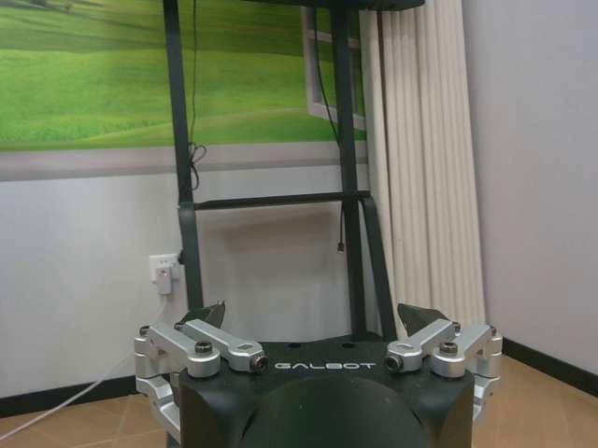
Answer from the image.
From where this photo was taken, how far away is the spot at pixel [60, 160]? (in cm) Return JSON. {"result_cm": 108.0}
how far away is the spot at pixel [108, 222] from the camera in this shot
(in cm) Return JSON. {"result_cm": 112.2}
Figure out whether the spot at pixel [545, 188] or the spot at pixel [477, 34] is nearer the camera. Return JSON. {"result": "spot at pixel [545, 188]"}
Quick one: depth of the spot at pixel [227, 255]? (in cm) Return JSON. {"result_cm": 121.9}
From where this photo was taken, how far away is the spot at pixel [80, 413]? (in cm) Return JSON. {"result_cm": 106.3}
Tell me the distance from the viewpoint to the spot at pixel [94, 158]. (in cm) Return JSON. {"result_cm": 110.5}
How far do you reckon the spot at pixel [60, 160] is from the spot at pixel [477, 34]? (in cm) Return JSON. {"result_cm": 141.5}
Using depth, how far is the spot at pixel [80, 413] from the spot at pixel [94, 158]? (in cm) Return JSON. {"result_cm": 75.9}
